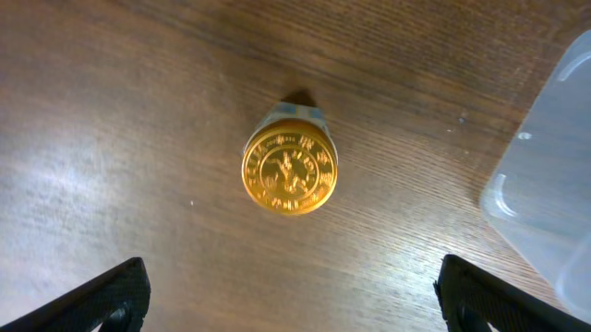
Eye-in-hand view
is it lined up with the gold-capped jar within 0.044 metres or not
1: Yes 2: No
1
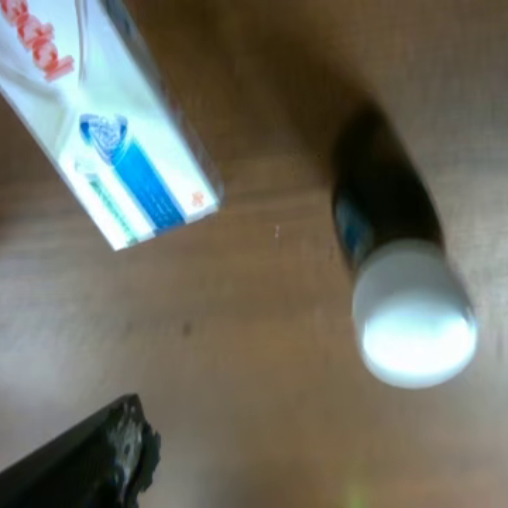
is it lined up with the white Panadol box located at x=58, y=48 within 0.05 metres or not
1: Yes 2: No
2
